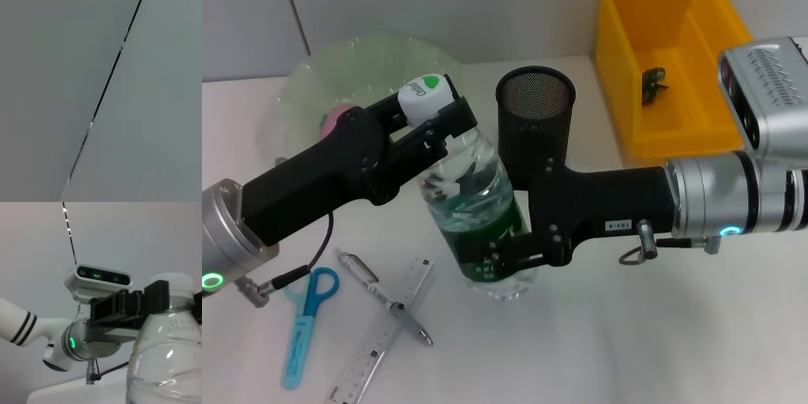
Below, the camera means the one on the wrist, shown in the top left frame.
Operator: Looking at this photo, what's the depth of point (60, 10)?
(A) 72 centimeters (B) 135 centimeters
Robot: A
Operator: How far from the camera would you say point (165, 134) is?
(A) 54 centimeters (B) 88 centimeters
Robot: B
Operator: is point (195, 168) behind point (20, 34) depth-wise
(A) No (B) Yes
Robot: B
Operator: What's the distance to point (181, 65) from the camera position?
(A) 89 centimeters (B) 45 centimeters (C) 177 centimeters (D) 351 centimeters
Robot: A
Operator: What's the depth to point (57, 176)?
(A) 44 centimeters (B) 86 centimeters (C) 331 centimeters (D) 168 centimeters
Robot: B
